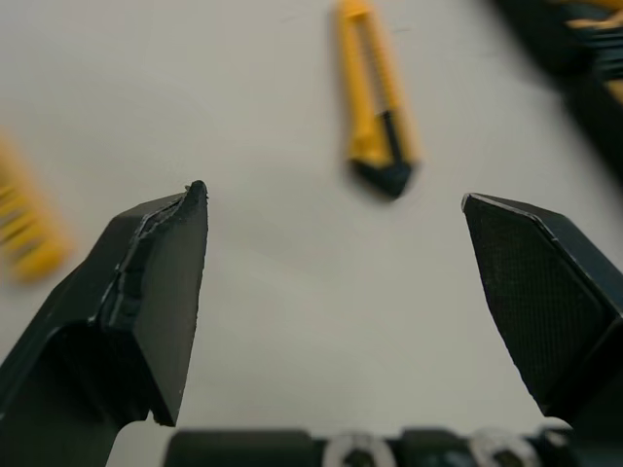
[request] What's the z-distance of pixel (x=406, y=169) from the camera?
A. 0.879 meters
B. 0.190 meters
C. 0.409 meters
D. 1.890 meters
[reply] B
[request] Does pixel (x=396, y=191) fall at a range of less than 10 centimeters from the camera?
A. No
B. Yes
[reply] A
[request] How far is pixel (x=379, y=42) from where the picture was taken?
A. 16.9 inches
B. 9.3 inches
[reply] B
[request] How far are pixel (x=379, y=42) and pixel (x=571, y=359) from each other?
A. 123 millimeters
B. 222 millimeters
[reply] B
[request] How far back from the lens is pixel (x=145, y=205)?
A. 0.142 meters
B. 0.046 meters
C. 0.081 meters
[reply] C
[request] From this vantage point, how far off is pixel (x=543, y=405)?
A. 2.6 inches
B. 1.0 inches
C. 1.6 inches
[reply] A
